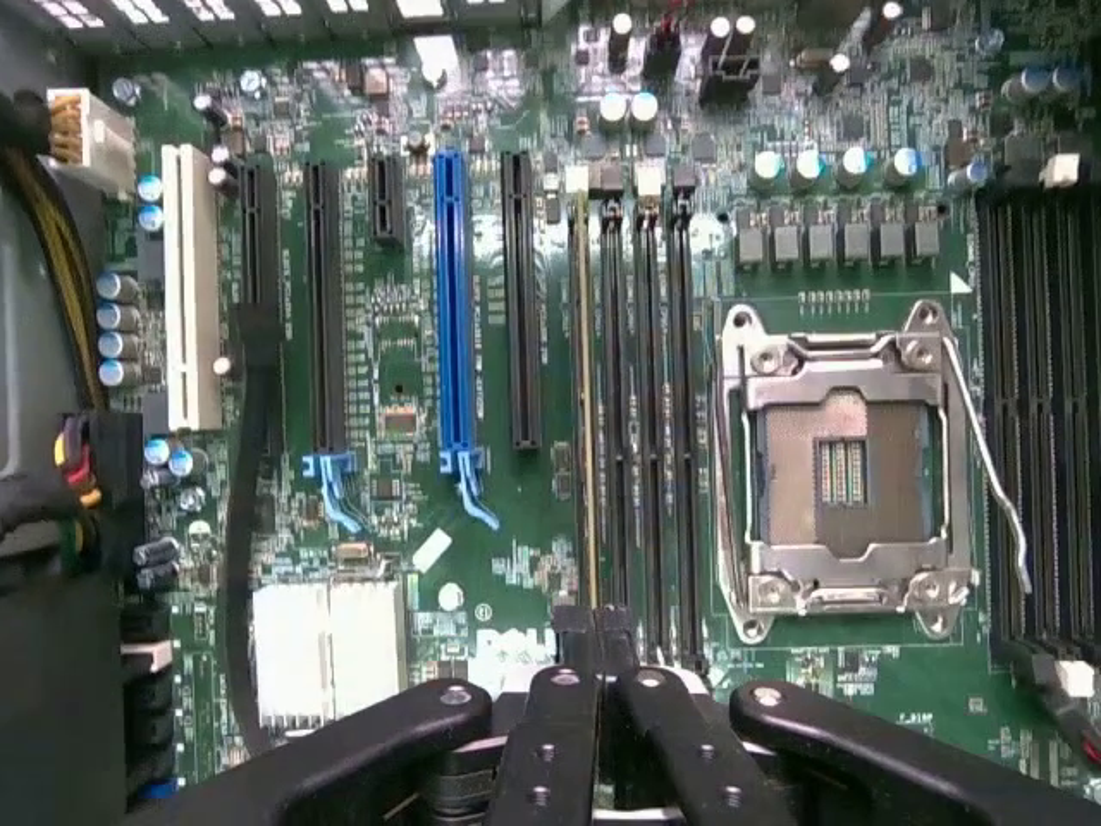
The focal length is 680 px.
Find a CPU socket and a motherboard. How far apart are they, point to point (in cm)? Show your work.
CPU socket: pixel (843, 474), depth ≈ 20.5 cm
Motherboard: pixel (637, 308), depth ≈ 20.9 cm
Offset in the image plane ≈ 8.0 cm
Depth offset = 20.9 − 20.5 = 0.4 cm
Distance = √(offset in the image plane² + depth offset²) = √(8.0² + 0.4²) = 8.0 cm
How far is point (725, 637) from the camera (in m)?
0.209
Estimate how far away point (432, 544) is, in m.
0.213
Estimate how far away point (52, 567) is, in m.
0.195
